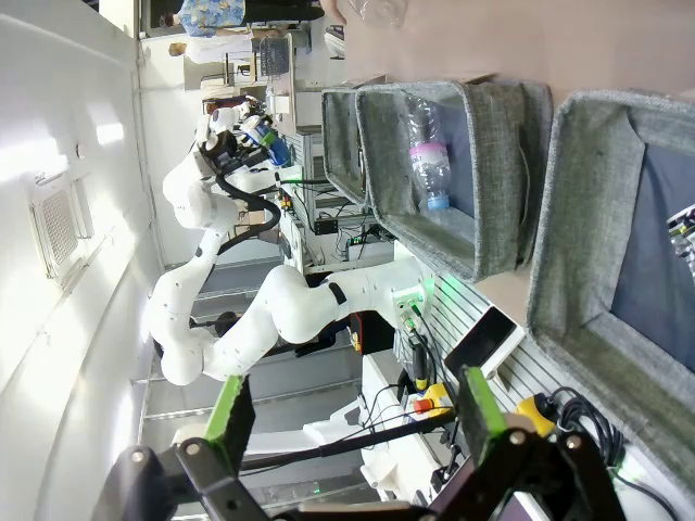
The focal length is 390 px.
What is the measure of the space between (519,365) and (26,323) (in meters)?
2.553

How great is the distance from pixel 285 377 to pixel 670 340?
398.5 centimetres

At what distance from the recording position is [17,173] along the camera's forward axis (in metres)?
1.835

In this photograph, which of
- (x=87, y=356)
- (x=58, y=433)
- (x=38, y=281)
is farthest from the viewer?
(x=87, y=356)

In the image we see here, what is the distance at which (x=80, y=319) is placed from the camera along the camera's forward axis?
2.557m

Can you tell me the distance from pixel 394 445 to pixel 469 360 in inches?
21.25

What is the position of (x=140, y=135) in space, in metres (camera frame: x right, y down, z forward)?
(-2.816, -1.805, 4.619)

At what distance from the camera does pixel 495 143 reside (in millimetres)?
343

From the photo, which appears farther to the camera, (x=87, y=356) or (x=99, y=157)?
(x=99, y=157)

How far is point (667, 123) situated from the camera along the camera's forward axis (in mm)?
212

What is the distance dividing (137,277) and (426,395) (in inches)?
162.60

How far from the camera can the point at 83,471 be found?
1966 millimetres

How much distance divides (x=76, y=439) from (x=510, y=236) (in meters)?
2.891

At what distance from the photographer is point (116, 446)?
2.595 m

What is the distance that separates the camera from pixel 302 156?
219.1 centimetres

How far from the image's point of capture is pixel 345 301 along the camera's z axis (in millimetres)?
972

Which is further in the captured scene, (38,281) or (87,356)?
(87,356)

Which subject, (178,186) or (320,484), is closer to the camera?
(178,186)

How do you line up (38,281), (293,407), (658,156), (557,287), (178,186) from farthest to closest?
1. (293,407)
2. (38,281)
3. (178,186)
4. (557,287)
5. (658,156)

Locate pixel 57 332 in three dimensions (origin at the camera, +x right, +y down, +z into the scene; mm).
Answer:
(-2001, 453, 2148)

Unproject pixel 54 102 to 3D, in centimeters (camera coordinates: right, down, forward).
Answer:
(-235.8, -133.0, 231.8)

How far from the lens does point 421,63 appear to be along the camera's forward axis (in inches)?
22.52

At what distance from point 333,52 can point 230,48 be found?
157.9 centimetres
